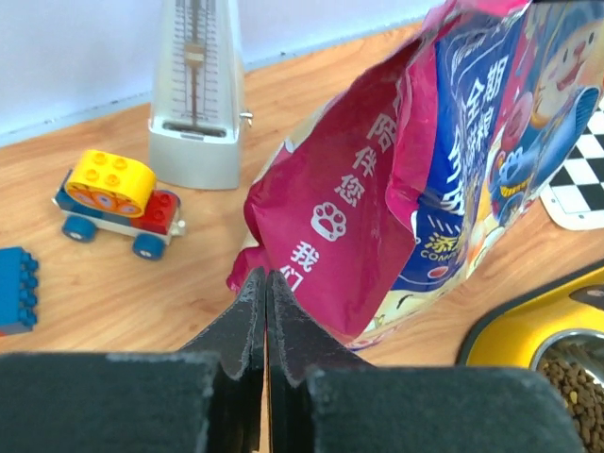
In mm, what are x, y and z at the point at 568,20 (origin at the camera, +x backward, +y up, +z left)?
(-237, 114, -147)

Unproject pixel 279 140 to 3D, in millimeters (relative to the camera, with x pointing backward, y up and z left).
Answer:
(-463, 98, 26)

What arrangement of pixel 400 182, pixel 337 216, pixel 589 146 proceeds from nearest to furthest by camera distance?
pixel 400 182, pixel 337 216, pixel 589 146

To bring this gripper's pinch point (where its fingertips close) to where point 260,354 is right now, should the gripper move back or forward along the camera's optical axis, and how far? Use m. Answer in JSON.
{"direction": "back", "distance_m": 0.069}

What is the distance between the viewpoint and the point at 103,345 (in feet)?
1.058

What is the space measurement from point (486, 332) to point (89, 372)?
41.6 cm

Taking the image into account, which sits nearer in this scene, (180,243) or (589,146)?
(180,243)

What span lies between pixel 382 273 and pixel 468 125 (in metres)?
0.079

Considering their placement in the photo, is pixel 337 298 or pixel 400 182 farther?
pixel 337 298

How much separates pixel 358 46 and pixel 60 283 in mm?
468

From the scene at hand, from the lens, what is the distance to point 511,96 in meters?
0.225

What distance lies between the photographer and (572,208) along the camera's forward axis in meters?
0.501

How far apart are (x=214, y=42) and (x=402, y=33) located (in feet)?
1.278

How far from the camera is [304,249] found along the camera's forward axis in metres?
0.235

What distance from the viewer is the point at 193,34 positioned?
291mm

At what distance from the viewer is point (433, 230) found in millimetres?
190

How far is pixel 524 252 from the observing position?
457mm

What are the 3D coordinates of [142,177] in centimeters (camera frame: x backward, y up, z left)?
(-31.1, 3.8, 12.5)

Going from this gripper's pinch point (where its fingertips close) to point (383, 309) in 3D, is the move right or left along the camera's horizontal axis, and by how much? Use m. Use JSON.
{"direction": "right", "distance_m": 0.061}

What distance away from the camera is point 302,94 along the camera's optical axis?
0.501 meters

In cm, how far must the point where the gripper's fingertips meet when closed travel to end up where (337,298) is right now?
9.8

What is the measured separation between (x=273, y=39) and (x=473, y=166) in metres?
0.389

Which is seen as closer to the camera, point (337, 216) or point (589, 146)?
point (337, 216)

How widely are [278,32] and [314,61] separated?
0.058 meters

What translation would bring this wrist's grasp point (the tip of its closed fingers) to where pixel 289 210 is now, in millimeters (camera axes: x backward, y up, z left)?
(-77, 27, -6)

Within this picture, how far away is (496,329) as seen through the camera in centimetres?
38.9

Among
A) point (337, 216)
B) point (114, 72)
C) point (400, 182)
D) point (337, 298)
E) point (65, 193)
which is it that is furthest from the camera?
point (114, 72)
